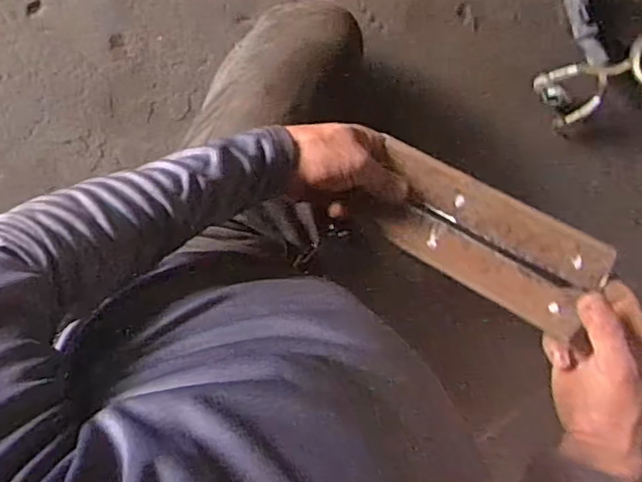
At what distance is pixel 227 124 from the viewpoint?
1.920ft

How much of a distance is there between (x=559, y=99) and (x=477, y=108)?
147mm

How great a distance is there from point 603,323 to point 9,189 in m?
0.697

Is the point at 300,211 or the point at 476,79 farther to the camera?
the point at 476,79

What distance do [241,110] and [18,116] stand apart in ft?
1.151

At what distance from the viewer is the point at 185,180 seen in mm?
416

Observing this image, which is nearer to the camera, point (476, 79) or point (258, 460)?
point (258, 460)

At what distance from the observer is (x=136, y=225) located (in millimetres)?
391

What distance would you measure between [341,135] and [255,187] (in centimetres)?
8.4

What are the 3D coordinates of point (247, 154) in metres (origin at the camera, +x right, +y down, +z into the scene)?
(-0.059, -0.069, 0.447)

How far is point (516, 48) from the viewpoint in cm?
92.5

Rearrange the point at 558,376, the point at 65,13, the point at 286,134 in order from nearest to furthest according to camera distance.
the point at 286,134
the point at 558,376
the point at 65,13

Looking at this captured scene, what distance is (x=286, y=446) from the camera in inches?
9.26

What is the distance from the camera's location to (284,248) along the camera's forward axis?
55.5 centimetres

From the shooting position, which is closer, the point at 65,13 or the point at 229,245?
the point at 229,245

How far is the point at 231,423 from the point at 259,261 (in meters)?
0.311

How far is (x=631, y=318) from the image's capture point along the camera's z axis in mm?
528

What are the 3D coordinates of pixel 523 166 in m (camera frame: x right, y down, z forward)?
(0.333, -0.129, 1.006)

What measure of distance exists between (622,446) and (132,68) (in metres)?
0.673

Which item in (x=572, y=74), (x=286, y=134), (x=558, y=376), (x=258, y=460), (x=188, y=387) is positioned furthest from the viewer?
(x=572, y=74)

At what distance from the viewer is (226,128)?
0.585 metres

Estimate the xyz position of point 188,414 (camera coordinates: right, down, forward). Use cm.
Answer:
(-5.3, 6.8, 23.0)

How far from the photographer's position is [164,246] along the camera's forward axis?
422mm
